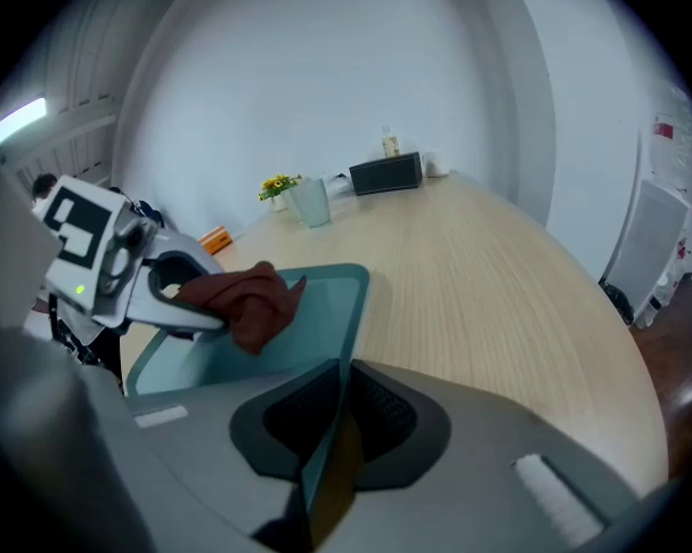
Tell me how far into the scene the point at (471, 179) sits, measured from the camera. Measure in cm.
Roughly 41.8cm from the viewpoint.

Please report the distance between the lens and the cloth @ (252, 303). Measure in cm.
Roughly 14.0cm from the viewpoint.

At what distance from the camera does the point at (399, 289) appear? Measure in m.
I'd say 0.157m.

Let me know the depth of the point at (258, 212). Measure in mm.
I'd say 1078mm.

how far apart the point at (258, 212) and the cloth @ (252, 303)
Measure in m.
Estimated: 1.171m.

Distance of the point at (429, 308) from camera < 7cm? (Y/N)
N.

